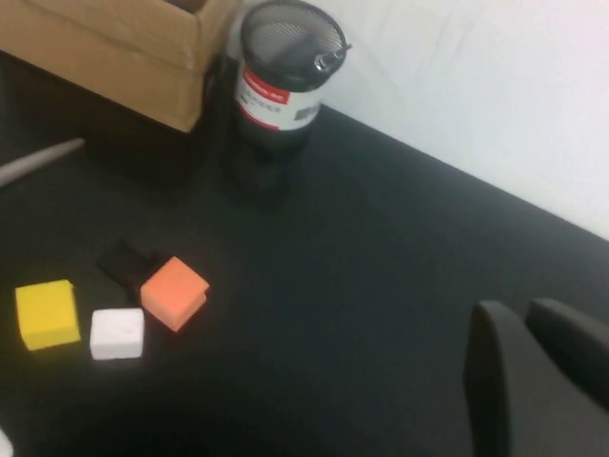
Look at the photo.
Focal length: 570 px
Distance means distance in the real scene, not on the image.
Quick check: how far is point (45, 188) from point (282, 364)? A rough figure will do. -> Approximately 0.24 m.
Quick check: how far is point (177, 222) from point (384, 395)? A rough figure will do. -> Approximately 0.23 m.
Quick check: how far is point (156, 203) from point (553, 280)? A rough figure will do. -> Approximately 0.39 m.
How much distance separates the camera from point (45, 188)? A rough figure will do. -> Approximately 0.48 m.
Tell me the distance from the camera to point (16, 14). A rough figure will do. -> Approximately 0.47 m.
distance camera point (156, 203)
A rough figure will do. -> Approximately 0.50 m.
